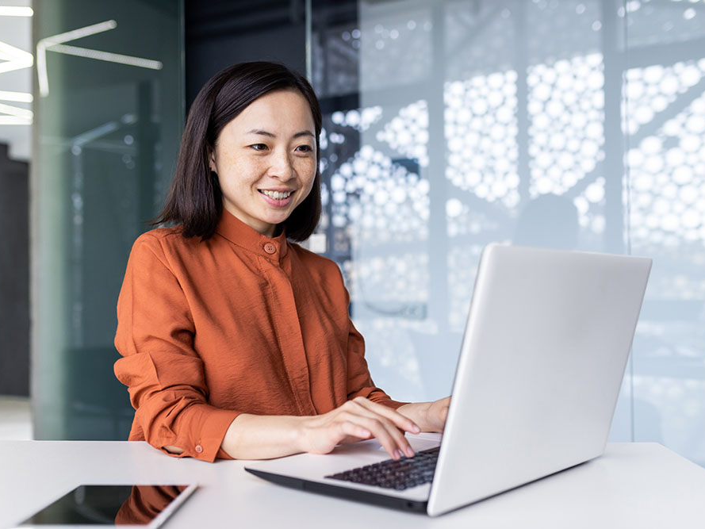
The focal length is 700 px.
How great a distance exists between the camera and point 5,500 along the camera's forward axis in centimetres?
79

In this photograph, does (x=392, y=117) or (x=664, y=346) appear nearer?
(x=664, y=346)

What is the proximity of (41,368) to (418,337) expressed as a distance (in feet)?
5.48

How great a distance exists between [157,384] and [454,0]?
2432 mm

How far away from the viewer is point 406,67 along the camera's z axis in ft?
10.1

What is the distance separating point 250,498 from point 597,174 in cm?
228

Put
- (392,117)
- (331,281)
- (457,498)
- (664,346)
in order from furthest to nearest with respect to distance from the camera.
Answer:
(392,117) > (664,346) > (331,281) > (457,498)

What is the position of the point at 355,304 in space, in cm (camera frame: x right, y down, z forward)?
(1, 18, 318)

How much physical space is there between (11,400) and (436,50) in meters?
5.82

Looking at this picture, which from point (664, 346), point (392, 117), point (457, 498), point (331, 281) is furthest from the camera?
point (392, 117)

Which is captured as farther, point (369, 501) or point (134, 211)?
point (134, 211)

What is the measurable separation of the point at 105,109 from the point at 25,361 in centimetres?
480

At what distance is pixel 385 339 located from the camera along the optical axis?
3.08 meters

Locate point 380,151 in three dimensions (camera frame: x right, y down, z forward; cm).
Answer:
(12, -50, 312)

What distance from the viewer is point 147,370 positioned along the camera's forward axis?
1.09m

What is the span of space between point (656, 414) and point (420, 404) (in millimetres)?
1764

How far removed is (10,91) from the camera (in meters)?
3.48

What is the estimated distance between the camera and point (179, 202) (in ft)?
4.52

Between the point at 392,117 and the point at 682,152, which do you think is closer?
the point at 682,152

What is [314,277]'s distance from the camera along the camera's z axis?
1.54 meters

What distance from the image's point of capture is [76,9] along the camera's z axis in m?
3.16

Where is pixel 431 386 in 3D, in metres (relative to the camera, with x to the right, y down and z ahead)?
(0.34, 0.52, 2.96)

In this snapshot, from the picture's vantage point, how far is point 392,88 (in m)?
3.12
